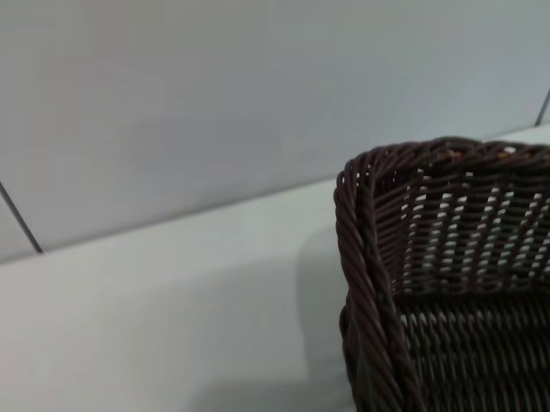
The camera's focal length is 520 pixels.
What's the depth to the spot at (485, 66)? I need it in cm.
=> Its depth is about 45.9 centimeters.
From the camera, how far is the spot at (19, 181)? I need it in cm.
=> Estimated at 40.7 centimeters.
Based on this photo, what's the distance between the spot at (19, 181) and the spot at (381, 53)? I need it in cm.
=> About 29.9 centimeters.
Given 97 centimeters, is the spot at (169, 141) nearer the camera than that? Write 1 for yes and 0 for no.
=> 1
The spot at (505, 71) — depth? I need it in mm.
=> It's roughly 471 millimeters from the lens.
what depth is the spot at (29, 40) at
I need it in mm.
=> Close to 326 millimeters.
